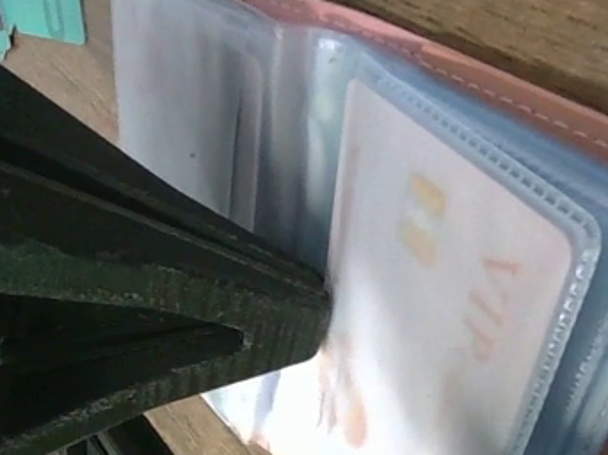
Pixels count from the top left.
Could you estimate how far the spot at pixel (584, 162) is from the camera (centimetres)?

8.3 centimetres.

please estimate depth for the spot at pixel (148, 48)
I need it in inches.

6.0 inches.

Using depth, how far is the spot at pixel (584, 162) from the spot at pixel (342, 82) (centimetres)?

4.5 centimetres.

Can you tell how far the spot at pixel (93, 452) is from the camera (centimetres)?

32.0 centimetres.

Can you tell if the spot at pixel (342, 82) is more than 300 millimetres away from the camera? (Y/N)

N.

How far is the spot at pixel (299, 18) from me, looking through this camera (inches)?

4.8 inches.

